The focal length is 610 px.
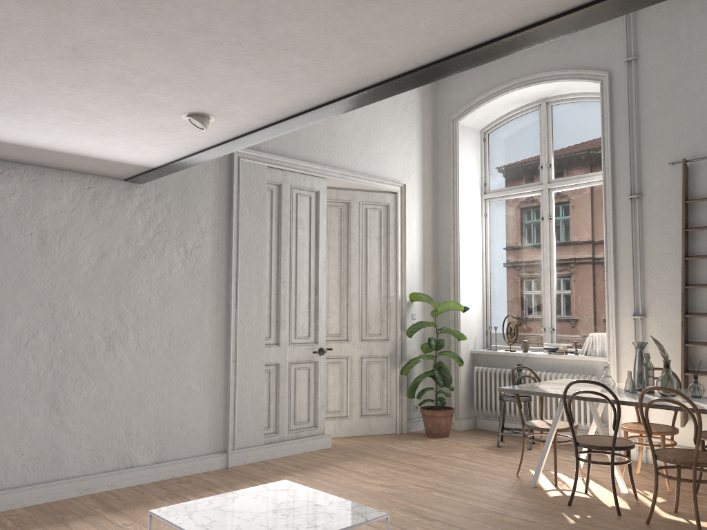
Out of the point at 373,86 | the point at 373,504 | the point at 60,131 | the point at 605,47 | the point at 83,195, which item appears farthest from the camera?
the point at 605,47

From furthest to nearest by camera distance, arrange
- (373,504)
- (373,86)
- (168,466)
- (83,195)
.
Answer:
(168,466), (83,195), (373,504), (373,86)

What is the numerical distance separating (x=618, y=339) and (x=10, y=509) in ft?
17.6

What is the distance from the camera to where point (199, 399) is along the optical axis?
5.35 meters

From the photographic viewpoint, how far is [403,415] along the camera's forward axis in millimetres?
7099

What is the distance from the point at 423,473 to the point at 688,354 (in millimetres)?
2607

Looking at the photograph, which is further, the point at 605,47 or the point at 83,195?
the point at 605,47

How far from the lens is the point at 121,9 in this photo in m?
2.19

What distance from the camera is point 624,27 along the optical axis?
609 centimetres

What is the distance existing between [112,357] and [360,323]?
2.92 metres

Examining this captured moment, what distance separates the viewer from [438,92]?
7.80 metres

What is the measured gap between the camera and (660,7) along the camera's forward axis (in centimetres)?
585

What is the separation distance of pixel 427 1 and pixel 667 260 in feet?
14.8

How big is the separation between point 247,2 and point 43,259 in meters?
3.20

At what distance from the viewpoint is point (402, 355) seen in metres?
7.15

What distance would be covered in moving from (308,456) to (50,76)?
13.8 feet

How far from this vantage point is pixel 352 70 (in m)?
2.74

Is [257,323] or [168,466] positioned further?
[257,323]

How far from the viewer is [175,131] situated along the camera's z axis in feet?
12.0

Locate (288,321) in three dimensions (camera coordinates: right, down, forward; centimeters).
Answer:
(-64, 51, 609)

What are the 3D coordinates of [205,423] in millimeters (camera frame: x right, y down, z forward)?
(-1302, 1347, 5382)

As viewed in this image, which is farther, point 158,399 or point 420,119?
point 420,119

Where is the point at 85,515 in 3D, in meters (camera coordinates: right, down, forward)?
(-1.83, 1.67, 4.18)
